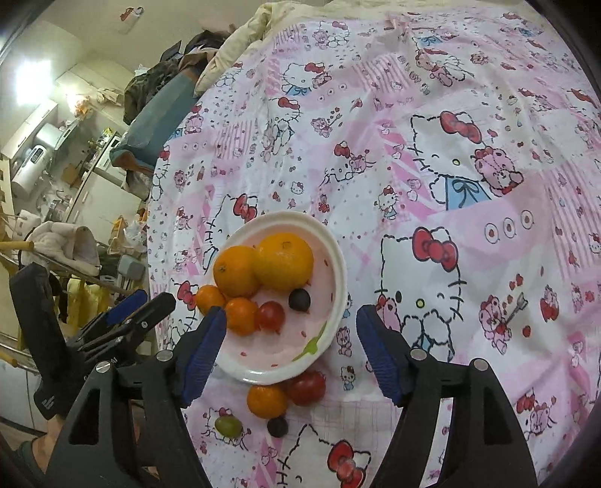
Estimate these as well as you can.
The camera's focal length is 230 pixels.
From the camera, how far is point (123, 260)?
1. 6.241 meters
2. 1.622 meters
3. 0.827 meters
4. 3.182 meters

2

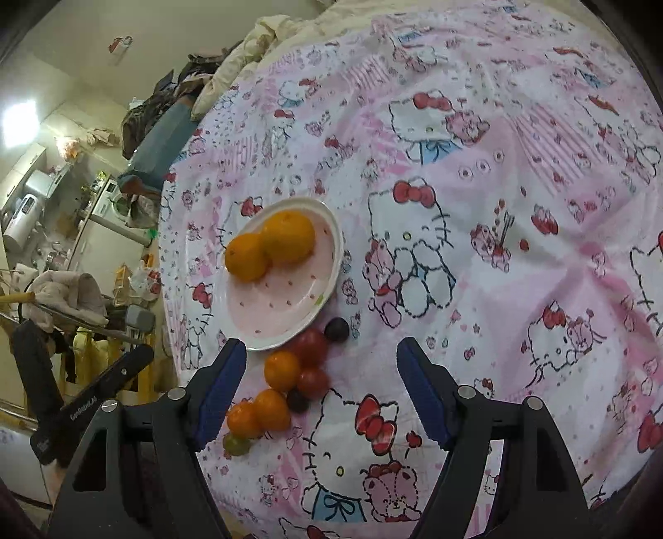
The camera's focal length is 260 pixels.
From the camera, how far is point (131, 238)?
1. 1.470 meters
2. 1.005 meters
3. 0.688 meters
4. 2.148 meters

4

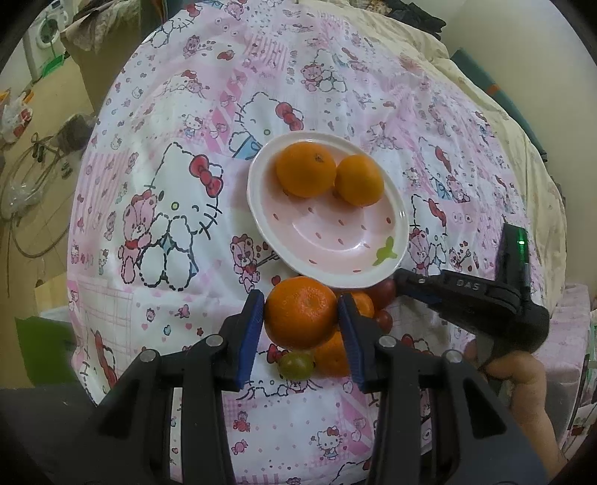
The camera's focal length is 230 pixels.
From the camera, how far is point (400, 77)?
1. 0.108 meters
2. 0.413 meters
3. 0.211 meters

2

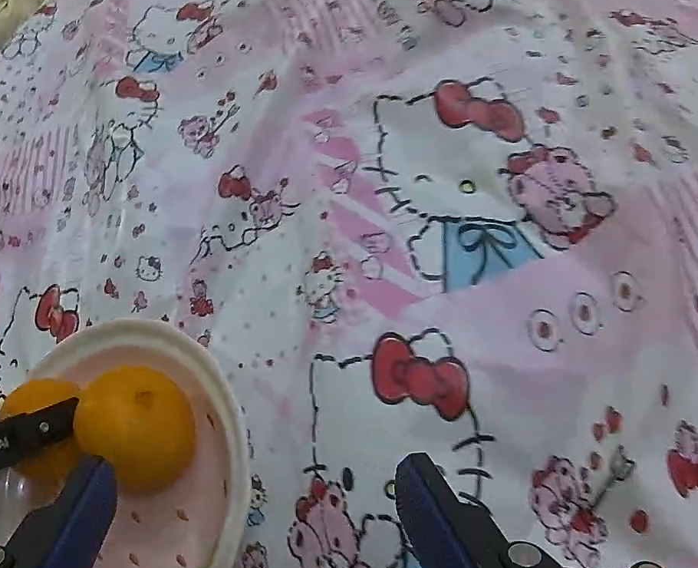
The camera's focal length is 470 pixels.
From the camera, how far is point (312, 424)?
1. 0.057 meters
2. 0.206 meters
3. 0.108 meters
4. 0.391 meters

2

